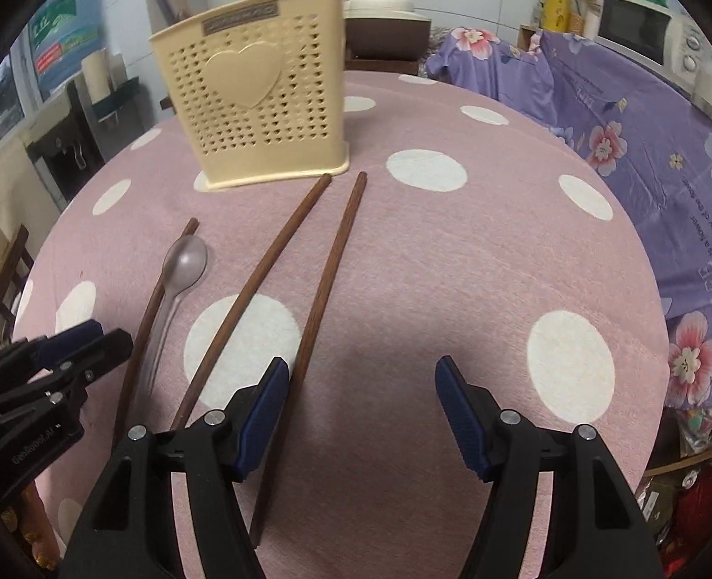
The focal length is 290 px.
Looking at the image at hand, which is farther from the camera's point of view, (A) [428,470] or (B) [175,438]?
(A) [428,470]

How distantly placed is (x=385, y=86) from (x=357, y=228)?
34.8cm

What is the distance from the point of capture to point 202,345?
139mm

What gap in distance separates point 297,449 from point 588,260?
229mm

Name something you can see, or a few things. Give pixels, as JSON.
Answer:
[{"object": "purple flowered cloth", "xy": [640, 142]}]

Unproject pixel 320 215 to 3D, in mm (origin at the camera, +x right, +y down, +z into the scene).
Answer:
(-25, -51, 192)

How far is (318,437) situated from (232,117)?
21.4cm

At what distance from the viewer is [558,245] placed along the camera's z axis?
171 mm

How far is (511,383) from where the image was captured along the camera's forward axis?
121mm

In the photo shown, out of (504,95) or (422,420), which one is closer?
(422,420)

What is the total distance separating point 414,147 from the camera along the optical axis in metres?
0.246

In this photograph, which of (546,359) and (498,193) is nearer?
(546,359)

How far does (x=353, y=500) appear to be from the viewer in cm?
9.6

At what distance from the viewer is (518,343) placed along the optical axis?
132mm

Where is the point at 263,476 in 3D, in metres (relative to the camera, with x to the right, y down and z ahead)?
(-0.042, 0.083, 0.102)

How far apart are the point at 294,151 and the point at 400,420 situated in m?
0.199

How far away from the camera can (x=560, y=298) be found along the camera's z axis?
146 millimetres

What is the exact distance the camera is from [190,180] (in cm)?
23.8
